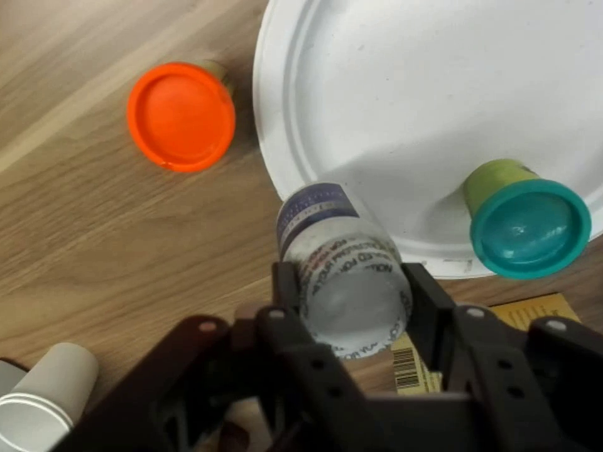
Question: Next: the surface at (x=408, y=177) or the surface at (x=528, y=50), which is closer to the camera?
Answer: the surface at (x=528, y=50)

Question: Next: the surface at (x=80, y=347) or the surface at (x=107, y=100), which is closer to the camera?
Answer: the surface at (x=107, y=100)

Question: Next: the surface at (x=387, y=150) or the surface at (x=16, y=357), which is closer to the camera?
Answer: the surface at (x=387, y=150)

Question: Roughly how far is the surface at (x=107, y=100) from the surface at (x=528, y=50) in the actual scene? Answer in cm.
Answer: about 22.8 centimetres

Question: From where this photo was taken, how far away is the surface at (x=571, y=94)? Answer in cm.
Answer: about 24.8 centimetres

